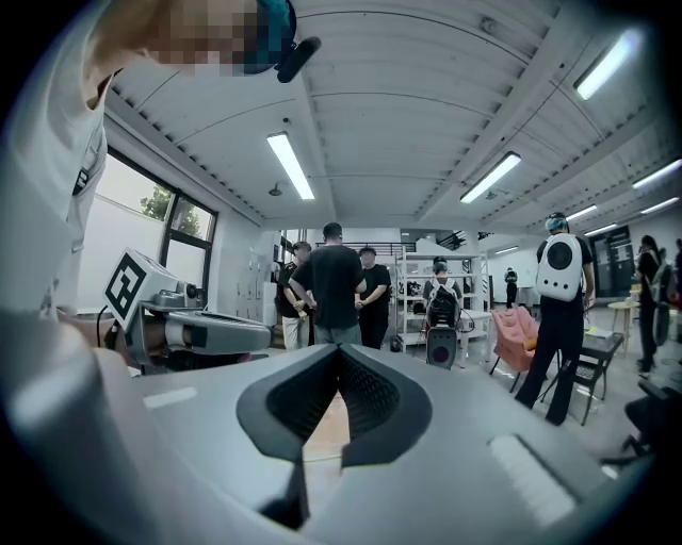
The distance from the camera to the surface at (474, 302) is 121.2 inches.
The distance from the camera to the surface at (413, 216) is 142.7 inches.
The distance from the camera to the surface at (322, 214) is 150.8 inches.
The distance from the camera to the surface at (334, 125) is 56.3 inches.
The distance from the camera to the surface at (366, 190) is 107.5 inches.
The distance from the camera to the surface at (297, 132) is 59.3 inches.
